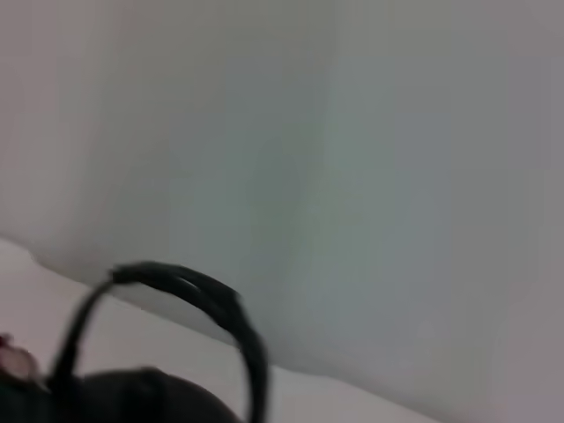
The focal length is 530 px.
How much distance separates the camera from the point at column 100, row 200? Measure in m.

0.622 m

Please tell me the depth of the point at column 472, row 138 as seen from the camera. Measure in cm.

44.2 cm

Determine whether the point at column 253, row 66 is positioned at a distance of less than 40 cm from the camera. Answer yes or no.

no

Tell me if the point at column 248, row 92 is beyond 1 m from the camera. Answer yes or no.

no

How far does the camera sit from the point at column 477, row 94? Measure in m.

0.436 m

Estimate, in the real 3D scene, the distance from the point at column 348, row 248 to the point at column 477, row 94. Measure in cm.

17.8 cm

